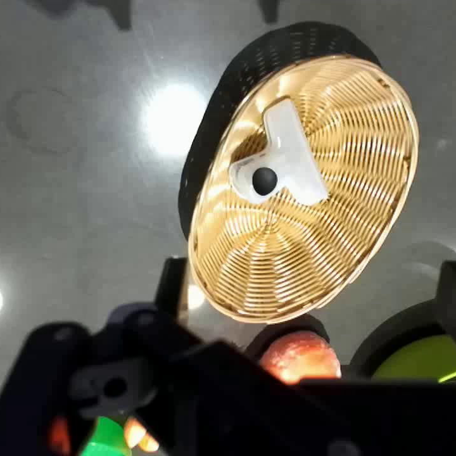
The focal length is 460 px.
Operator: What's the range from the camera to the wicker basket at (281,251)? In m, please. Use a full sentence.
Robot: Relative to the camera, the wicker basket at (281,251) sits at a depth of 0.44 m.
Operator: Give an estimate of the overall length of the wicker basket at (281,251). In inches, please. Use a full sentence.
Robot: In real life, the wicker basket at (281,251) is about 9 in long.
